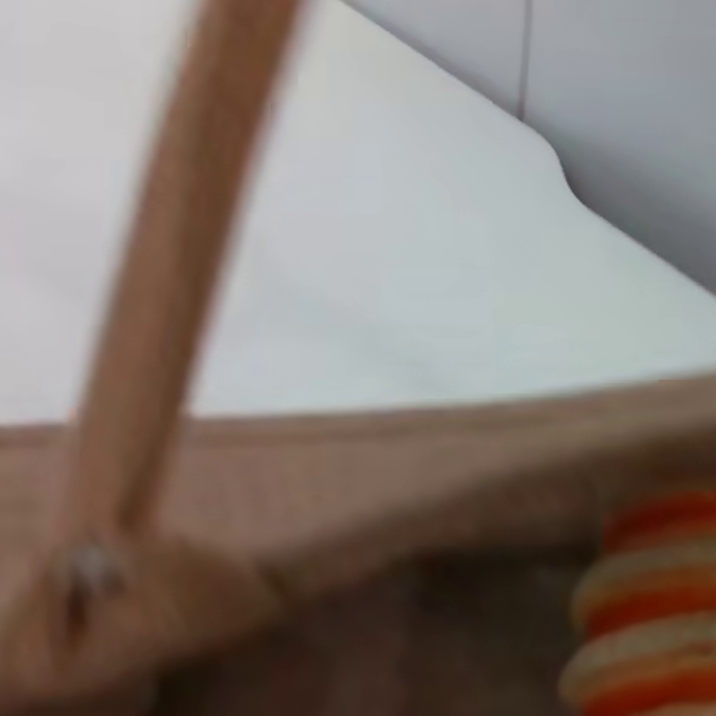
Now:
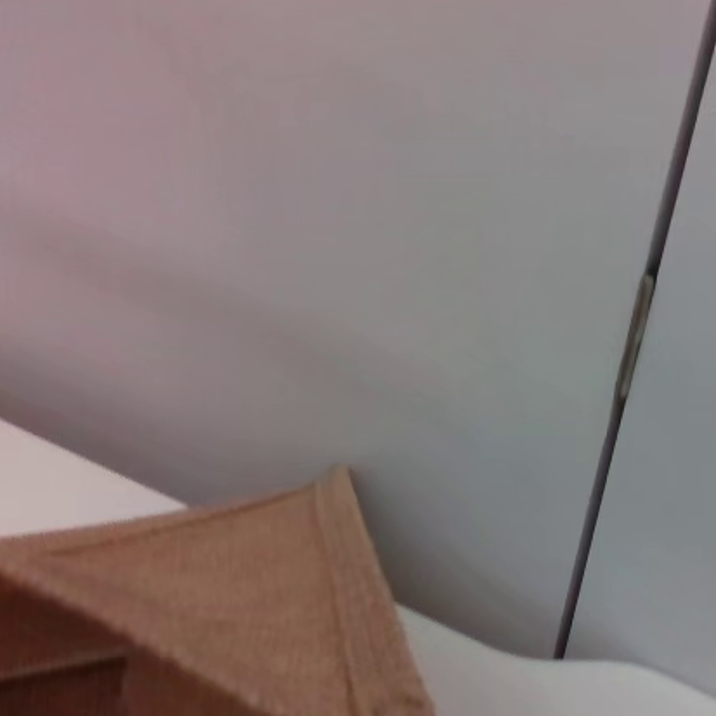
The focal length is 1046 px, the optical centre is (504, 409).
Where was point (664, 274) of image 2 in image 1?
out of view
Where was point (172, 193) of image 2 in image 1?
out of view
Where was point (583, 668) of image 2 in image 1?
out of view
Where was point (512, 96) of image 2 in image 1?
out of view
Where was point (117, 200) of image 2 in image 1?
out of view
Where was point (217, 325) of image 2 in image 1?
out of view
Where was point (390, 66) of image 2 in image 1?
out of view
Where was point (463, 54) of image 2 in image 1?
out of view
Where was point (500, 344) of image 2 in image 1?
out of view
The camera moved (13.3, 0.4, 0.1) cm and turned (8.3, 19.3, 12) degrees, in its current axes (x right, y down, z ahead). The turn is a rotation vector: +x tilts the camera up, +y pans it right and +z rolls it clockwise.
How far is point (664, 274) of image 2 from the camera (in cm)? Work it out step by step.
Same point in image 1: out of view, so can't triangulate
Depth by eye ≈ 31.9 cm
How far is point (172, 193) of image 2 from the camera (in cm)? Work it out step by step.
Same point in image 1: out of view, so can't triangulate
Depth by eye ≈ 40.3 cm
